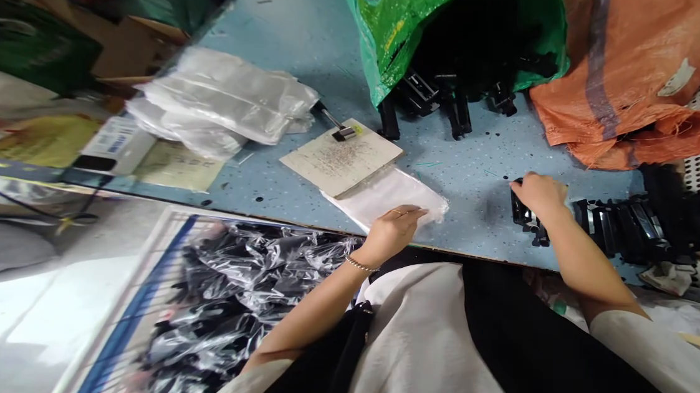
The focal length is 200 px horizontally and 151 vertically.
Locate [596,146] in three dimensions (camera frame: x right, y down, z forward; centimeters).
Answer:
(53.2, -16.3, 27.3)

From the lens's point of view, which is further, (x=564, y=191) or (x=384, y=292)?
(x=384, y=292)

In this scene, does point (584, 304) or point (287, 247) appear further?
point (287, 247)

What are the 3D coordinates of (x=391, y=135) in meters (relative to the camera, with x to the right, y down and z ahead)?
(0.084, -0.171, 0.431)

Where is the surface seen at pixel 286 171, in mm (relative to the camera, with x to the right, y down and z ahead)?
(-118, -69, 519)

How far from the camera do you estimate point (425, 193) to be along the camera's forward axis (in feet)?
1.280

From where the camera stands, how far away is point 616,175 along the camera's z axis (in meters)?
0.266

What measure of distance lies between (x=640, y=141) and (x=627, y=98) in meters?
0.216

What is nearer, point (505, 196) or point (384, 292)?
point (505, 196)

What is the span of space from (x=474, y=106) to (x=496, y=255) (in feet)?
1.573

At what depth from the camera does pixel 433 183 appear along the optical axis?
405 millimetres

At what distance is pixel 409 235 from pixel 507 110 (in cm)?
46.5

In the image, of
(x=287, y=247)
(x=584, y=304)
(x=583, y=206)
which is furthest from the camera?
(x=287, y=247)

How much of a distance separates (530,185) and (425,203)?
0.207 m

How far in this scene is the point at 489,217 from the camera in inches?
13.60

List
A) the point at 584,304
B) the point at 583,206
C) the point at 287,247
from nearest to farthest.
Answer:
1. the point at 584,304
2. the point at 583,206
3. the point at 287,247

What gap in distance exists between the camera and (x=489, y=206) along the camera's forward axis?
13.80 inches

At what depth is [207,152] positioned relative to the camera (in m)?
0.545

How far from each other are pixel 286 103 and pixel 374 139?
0.586ft

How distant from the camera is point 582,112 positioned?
27.5 cm

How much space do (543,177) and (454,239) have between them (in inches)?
9.21

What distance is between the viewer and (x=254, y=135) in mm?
493

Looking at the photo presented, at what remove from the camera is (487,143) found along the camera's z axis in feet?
1.297
